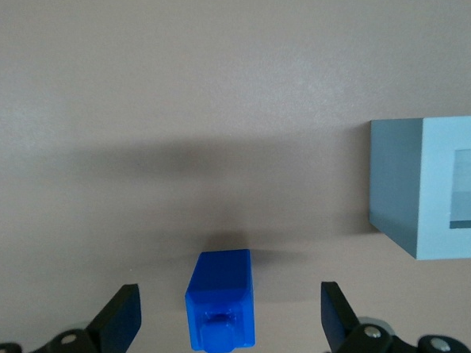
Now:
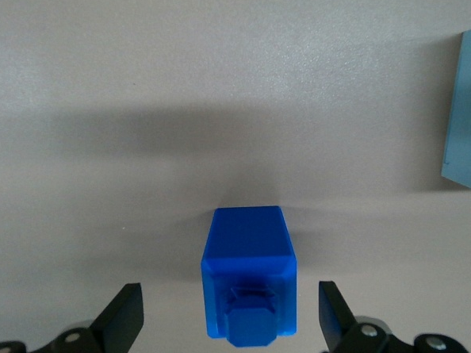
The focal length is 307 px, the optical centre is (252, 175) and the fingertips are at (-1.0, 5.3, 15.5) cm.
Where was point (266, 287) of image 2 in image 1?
[229, 311]
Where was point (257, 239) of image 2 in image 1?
[227, 276]
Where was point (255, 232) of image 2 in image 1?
[227, 270]
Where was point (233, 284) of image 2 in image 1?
[207, 309]
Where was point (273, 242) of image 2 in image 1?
[238, 278]
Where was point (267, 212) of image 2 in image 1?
[238, 254]
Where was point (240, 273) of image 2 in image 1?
[213, 301]
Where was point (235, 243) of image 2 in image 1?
[211, 279]
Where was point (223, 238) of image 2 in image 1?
[203, 276]
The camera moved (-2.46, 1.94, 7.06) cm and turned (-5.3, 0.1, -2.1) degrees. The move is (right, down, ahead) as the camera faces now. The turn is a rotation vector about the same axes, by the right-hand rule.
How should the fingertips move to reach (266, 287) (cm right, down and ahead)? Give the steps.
Same point in image 1: (229, 311)
Lens distortion: small
With the camera's turn undone = (229, 311) rotated by (5.3, -0.1, 2.1) degrees = (225, 277)
Disparity in x = 225 - 266 = -41 px
Pixels from centre = 225 - 252 = -27 px
Depth = (focal length * move right - pixels from centre * move ahead) / disparity = (307 * (-2.46) - (-27) * 7.06) / (-41) = (-755.22 - (-190.62)) / (-41) = -564.6 / (-41) = 13.8 cm
Right of the camera = (x - centre x) * depth / focal length = (266 - 252) * 13.8 / 307 = 0.6 cm
Down from the camera = (y - centre y) * depth / focal length = (287 - 175) * 13.8 / 307 = 5.0 cm
From the fingertips = (right, down, depth) - fingertips = (0.6, 5.0, 13.8) - (-1.0, 5.3, 15.5) = (1.6, -0.3, -1.7) cm
Between the fingers? yes
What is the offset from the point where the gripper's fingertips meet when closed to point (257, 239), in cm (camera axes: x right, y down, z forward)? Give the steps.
Same point in image 1: (227, 276)
Lens distortion: small
With the camera's turn undone = (227, 276) rotated by (5.3, -0.1, 2.1) degrees = (224, 244)
Disparity in x = 224 - 257 = -33 px
Pixels from centre = 224 - 252 = -28 px
Depth = (focal length * move right - pixels from centre * move ahead) / disparity = (307 * (-2.46) - (-28) * 7.06) / (-33) = (-755.22 - (-197.68)) / (-33) = -557.54 / (-33) = 16.9 cm
Right of the camera = (x - centre x) * depth / focal length = (257 - 252) * 16.9 / 307 = 0.3 cm
Down from the camera = (y - centre y) * depth / focal length = (239 - 175) * 16.9 / 307 = 3.5 cm
From the fingertips = (right, down, depth) - fingertips = (0.3, 3.5, 16.9) - (-1.0, 5.3, 15.5) = (1.3, -1.8, 1.4) cm
Between the fingers? no
